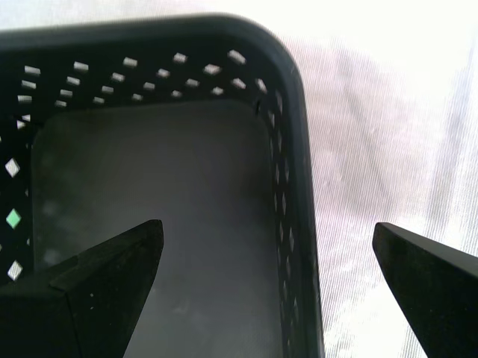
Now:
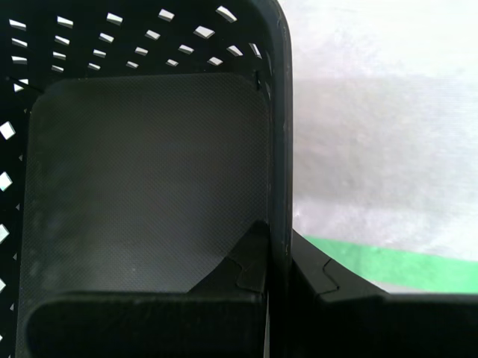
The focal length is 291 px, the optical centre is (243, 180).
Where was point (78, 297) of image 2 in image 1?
on the gripper
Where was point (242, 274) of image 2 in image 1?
on the gripper
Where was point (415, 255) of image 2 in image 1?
out of view
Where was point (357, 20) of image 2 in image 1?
out of view
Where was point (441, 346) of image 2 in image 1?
on the gripper
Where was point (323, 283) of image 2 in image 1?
on the gripper
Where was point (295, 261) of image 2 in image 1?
on the gripper
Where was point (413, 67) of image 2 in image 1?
out of view
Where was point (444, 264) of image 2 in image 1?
out of view
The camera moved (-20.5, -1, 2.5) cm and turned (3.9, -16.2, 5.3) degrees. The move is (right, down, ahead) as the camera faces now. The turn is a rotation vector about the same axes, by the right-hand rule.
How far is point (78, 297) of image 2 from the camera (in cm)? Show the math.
In image 1: it moves with the camera, so can't triangulate
Estimated depth ≈ 3.4 cm
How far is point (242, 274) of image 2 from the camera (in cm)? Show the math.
In image 1: it moves with the camera, so can't triangulate
Estimated depth ≈ 6.5 cm
